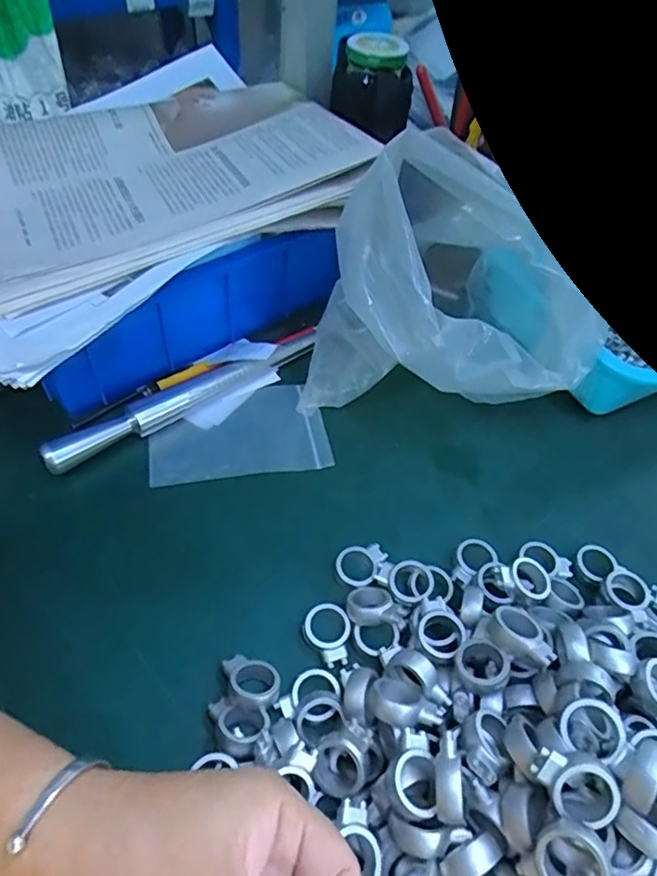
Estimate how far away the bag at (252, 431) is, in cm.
40.7
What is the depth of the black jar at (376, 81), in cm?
44.2
